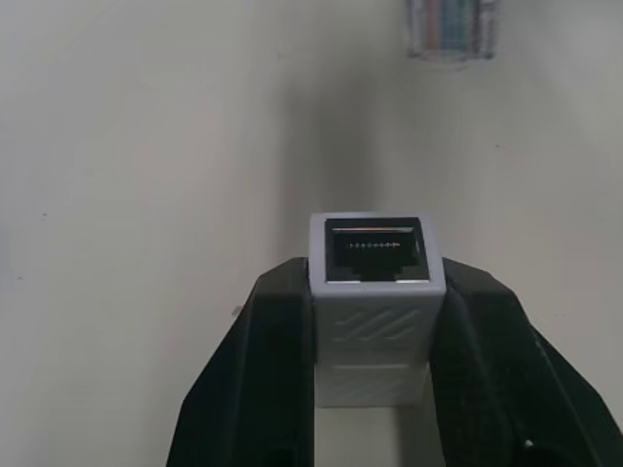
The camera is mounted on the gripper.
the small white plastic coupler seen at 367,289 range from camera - 8.2 centimetres
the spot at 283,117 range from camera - 17.8 centimetres
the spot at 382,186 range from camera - 15.3 centimetres
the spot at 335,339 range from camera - 8.9 centimetres
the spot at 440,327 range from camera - 8.4 centimetres
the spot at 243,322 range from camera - 7.4 centimetres
